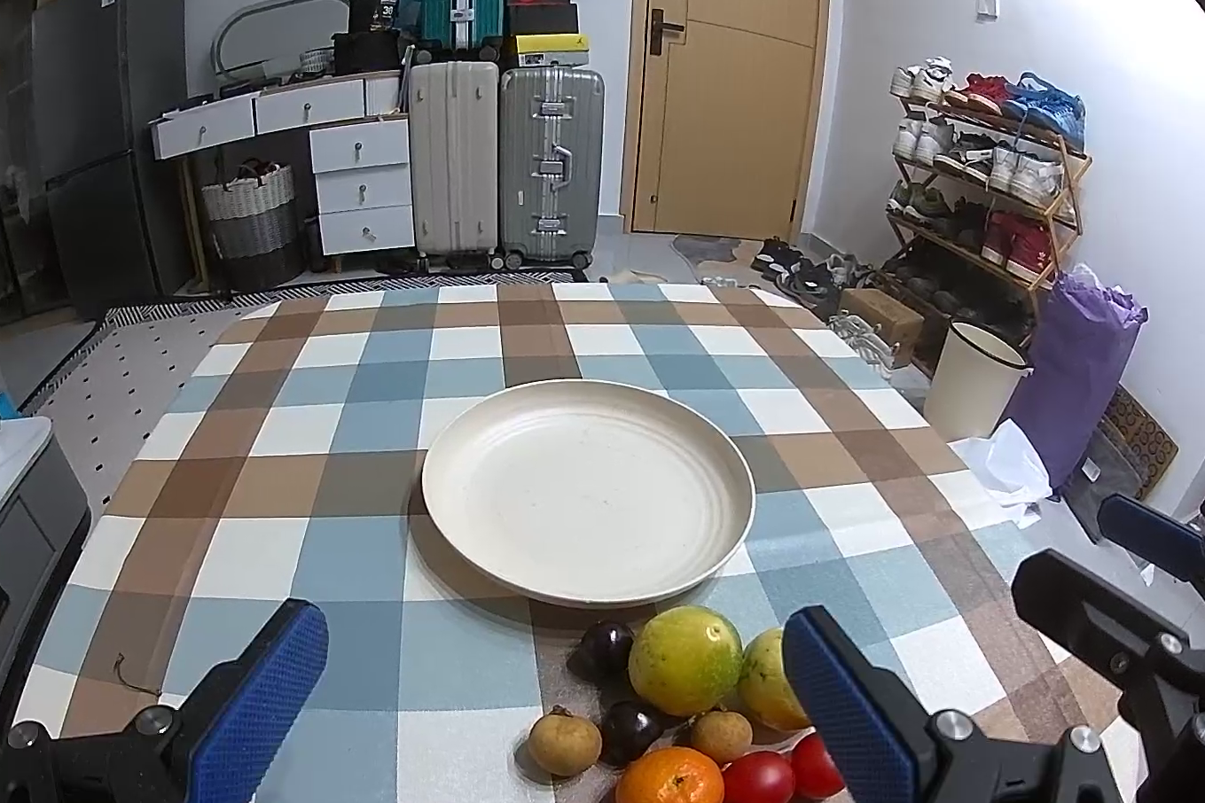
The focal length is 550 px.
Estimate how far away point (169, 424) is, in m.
0.450
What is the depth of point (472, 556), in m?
0.344
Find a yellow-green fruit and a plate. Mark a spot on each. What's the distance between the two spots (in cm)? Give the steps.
Yellow-green fruit: pixel (684, 661), depth ≈ 23.8 cm
Plate: pixel (585, 494), depth ≈ 40.0 cm
Difference in the image plane ≈ 7.6 cm
Depth difference = 40.0 − 23.8 = 16.2 cm
Straight-line distance = √(difference in the image plane² + depth difference²) = √(7.6² + 16.2²) = 17.9 cm
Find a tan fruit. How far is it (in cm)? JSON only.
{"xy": [718, 734], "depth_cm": 23.3}
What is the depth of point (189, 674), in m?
0.256
